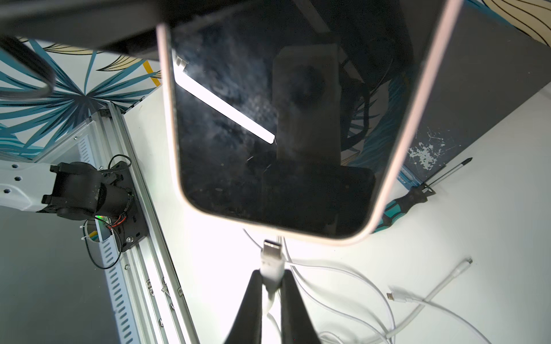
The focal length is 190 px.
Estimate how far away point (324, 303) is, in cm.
31.0
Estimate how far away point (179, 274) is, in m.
0.379
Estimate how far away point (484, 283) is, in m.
0.274
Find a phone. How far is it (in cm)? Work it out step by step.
Pixel: (259, 90)
Opposite edges: (167, 122), (418, 122)
Size in pixels = 418 − 167 = 251 px
Actual size ≈ 7.8 cm
Depth = focal length × actual size ÷ size in pixels = 190 × 7.8 ÷ 251 = 5.9 cm
